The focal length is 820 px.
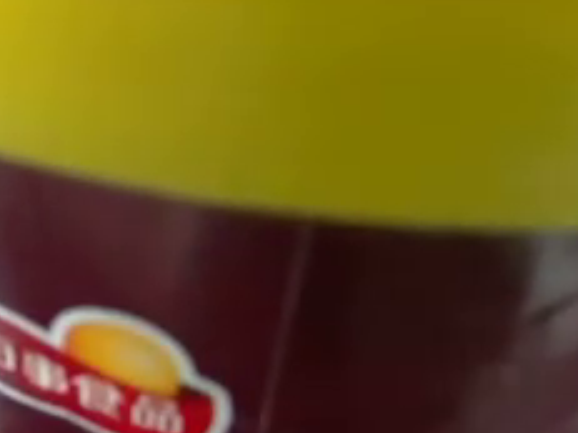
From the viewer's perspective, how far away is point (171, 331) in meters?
0.043

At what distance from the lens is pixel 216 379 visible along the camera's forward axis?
0.045m

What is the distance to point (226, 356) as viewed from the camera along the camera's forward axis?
4.4 centimetres

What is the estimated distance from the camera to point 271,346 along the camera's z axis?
0.141 feet

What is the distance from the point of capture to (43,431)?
5.1 cm

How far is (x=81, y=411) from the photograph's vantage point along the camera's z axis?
0.160 feet

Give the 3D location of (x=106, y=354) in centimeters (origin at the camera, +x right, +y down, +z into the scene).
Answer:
(-1.0, 0.7, 4.5)

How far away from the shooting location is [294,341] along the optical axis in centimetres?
4.3

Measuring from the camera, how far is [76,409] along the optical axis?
4.9 centimetres
